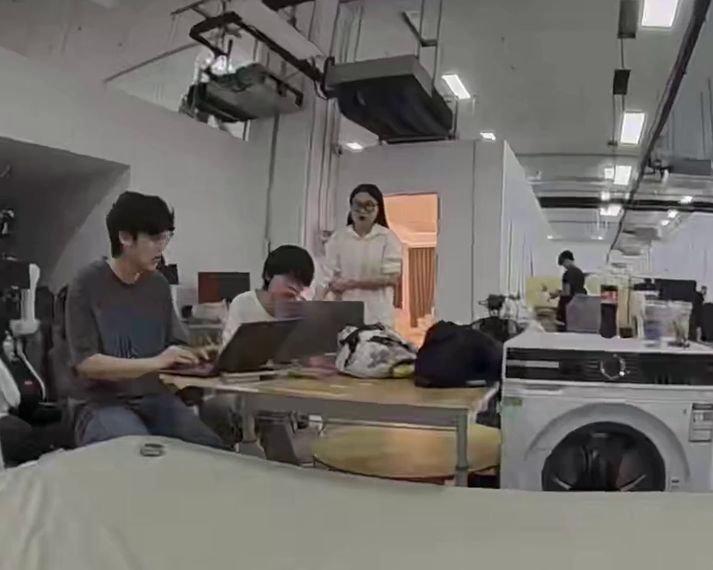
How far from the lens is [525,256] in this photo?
23.890ft

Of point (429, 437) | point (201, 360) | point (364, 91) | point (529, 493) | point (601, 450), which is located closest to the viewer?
point (529, 493)

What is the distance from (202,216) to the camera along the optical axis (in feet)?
19.26

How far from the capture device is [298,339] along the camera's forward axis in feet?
5.46

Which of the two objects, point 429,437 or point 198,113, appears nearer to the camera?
point 429,437

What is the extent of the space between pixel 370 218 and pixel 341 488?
193.9 cm

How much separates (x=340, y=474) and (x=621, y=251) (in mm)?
7614

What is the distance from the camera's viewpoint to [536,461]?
3.985ft

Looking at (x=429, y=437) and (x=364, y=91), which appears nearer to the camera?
(x=429, y=437)

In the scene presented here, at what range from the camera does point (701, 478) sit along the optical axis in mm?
1015

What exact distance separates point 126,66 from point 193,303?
403.8 cm

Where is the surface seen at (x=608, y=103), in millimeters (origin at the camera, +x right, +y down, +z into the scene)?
(3970, -3205, 7347)

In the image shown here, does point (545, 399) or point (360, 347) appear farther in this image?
point (360, 347)

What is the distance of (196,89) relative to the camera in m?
5.80

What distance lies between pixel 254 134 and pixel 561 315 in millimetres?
4633

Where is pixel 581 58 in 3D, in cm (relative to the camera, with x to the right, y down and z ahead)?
(331.9, -379.5, 705.0)

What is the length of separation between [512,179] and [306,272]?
517.1 centimetres

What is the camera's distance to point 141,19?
6552 mm

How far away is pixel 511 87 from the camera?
7904mm

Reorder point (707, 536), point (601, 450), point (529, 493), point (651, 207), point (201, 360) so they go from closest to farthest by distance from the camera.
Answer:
point (707, 536), point (529, 493), point (601, 450), point (201, 360), point (651, 207)

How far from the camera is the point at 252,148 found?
6635 mm

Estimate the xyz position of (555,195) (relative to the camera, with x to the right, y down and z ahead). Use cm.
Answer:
(327.4, -158.6, 794.0)

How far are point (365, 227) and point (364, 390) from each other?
64.00 inches
